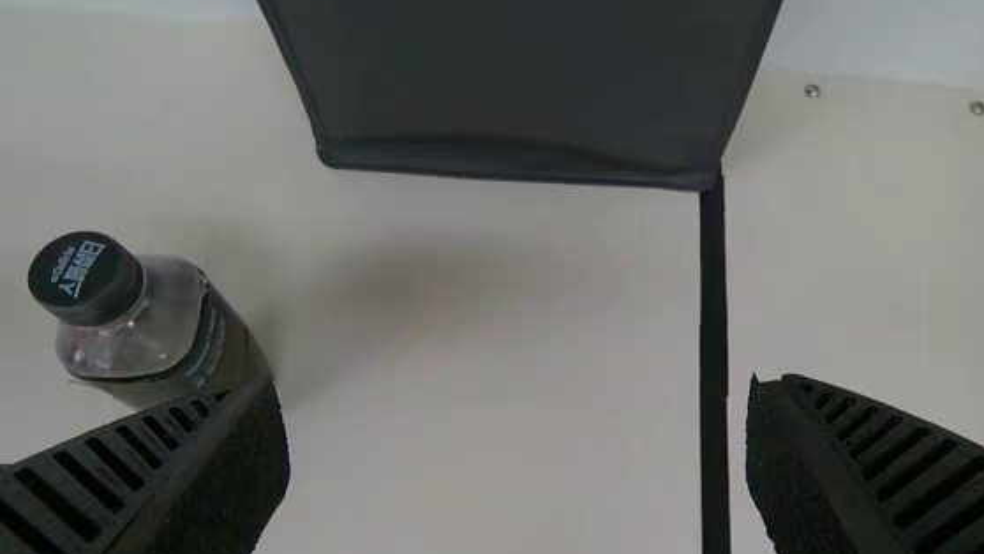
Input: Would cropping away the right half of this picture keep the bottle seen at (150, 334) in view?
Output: yes
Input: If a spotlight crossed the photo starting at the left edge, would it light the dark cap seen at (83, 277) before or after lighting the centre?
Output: before
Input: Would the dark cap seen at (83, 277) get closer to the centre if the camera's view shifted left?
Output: yes
